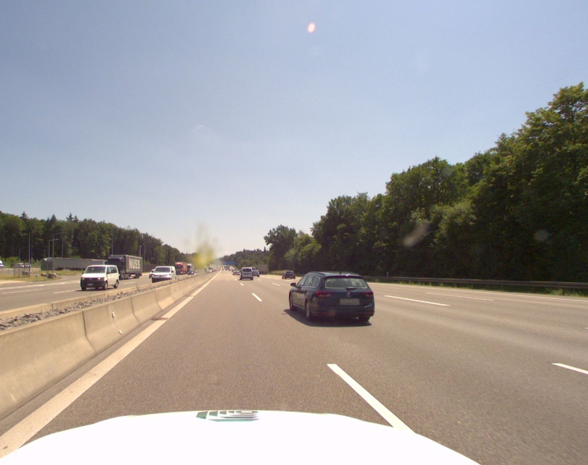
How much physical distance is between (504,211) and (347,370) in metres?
37.7

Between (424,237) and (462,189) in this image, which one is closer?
(424,237)

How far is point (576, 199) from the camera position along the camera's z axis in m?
29.5

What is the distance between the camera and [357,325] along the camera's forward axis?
1049cm

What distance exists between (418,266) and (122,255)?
1738 inches

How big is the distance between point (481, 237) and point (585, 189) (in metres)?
15.7

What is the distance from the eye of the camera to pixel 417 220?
167 feet

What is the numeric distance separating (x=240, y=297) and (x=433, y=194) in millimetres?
44718

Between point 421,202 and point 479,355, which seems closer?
point 479,355

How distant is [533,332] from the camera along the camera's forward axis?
397 inches

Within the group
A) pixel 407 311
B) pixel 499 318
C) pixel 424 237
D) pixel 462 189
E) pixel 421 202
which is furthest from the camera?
pixel 421 202

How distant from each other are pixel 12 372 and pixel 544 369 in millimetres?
7411

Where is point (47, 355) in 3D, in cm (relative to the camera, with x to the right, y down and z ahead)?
(-341, 167, 456)

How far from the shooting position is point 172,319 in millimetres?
11121

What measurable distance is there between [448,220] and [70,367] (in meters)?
40.6

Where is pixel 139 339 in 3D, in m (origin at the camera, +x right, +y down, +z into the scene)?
(-3.43, 2.33, 7.72)

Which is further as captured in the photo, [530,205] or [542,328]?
[530,205]

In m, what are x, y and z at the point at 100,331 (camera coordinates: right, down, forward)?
(-3.82, 1.91, 6.73)

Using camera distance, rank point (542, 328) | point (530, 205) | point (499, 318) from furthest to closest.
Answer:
point (530, 205)
point (499, 318)
point (542, 328)

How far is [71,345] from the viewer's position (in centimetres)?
535

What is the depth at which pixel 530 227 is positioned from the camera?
1373 inches

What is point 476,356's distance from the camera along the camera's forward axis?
23.3 ft

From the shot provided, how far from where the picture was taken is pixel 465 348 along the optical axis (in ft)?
25.5
